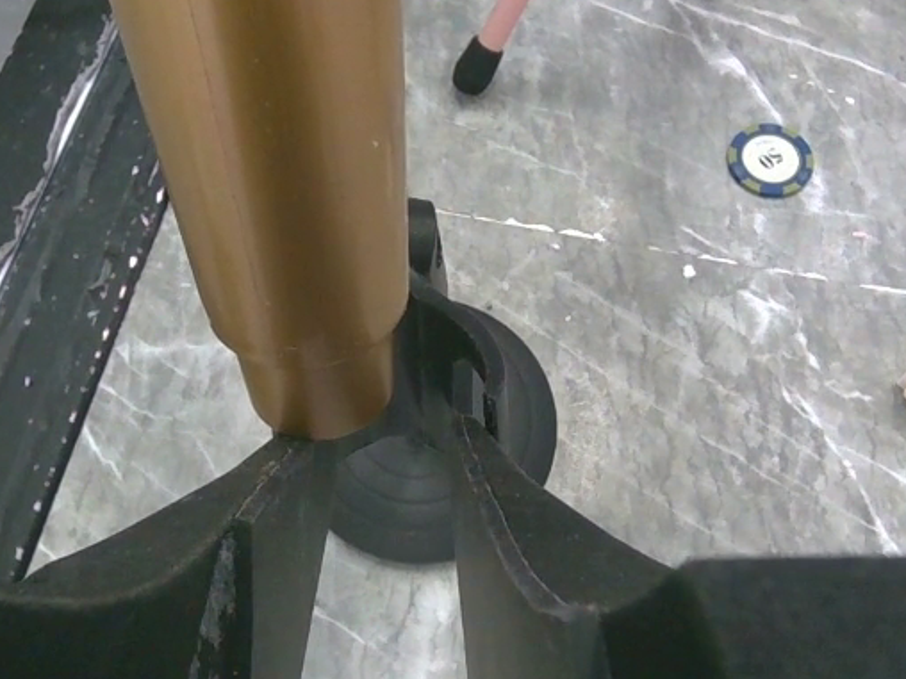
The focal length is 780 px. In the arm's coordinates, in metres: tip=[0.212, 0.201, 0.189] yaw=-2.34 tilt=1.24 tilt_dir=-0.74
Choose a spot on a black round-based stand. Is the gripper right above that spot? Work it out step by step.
Black round-based stand: at (395, 487)
Going straight down, the gripper lands at: (381, 437)
Gap right in the image ≈ -0.014 m
Gap up in the image ≈ 0.021 m, after correcting for the viewing angle (in raw pixels, the point is below the landing spot)
Image right, in the arm's axes = (cos(yaw), sin(yaw)) = (cos(-2.34), sin(-2.34)) = (-0.696, -0.718)
Image up, in the arm's axes = (-sin(yaw), cos(yaw)) = (0.718, -0.696)
Move = gap right · image right + gap up · image up = -0.014 · (-0.696, -0.718) + 0.021 · (0.718, -0.696) = (0.025, -0.005) m
Target = tip + move = (0.212, 0.201) + (0.025, -0.005) = (0.237, 0.196) m
Length of the move = √(0.025² + (-0.005)²) = 0.025 m
Lined up (within 0.02 m)? 0.025 ≥ 0.02, so no
